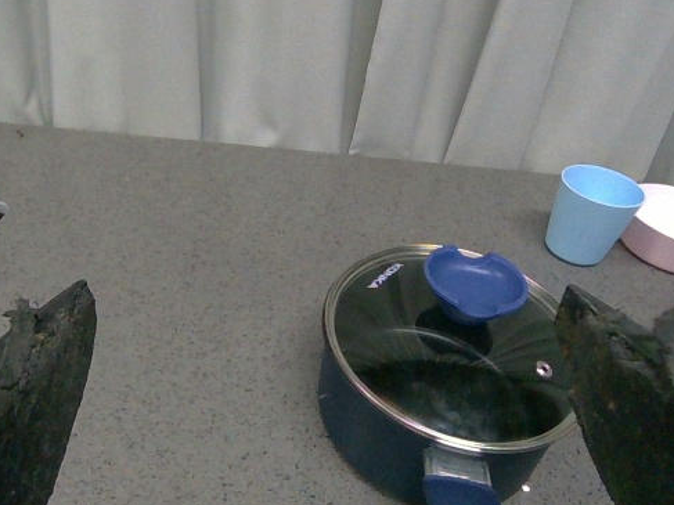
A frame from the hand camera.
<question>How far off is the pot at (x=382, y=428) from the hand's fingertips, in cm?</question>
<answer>It's 24.7 cm.</answer>
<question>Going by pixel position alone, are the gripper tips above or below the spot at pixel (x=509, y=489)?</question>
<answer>In the photo, the gripper tips are above the spot at pixel (x=509, y=489).</answer>
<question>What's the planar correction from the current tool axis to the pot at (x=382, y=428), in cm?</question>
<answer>You'd move 5.4 cm to the right and 20.4 cm down.</answer>
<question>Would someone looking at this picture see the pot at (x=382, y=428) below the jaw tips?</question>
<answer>Yes.</answer>
